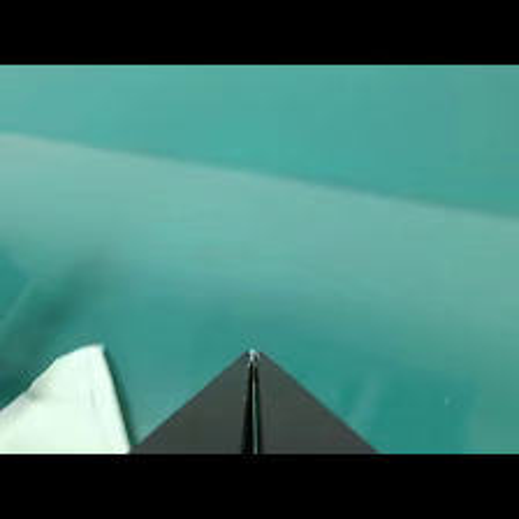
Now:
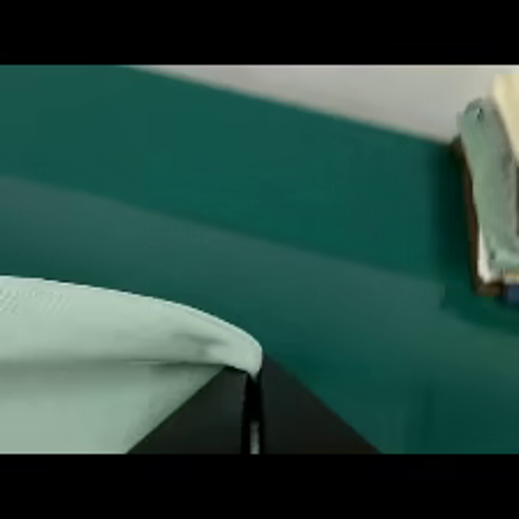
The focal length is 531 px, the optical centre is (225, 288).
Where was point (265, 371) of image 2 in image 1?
on the gripper
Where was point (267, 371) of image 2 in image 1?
on the gripper
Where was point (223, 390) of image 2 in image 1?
on the gripper
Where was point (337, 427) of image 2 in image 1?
on the gripper
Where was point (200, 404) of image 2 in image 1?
on the gripper
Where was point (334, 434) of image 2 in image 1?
on the gripper
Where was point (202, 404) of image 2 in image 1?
on the gripper
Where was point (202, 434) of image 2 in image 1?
on the gripper
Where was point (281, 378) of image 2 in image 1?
on the gripper
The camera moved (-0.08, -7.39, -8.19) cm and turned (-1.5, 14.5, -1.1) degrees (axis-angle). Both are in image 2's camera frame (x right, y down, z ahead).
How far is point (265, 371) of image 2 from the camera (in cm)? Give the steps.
Same point in image 1: it moves with the camera, so can't triangulate
Estimated depth ≈ 14.8 cm
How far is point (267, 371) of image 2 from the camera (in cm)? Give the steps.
Same point in image 1: it moves with the camera, so can't triangulate
Estimated depth ≈ 14.8 cm
